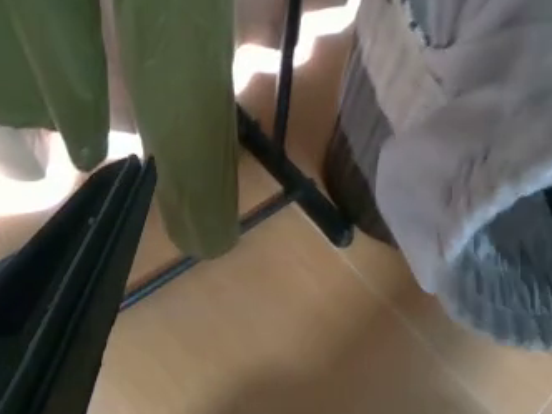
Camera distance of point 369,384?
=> 81.7 centimetres
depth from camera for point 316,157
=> 100.4 centimetres
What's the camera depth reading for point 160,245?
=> 90.6 centimetres
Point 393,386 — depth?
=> 81.8 centimetres
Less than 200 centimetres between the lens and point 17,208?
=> Yes
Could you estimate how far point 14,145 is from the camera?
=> 84.5 centimetres
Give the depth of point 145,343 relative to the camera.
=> 82.4 centimetres
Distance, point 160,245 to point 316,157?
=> 32.1 centimetres
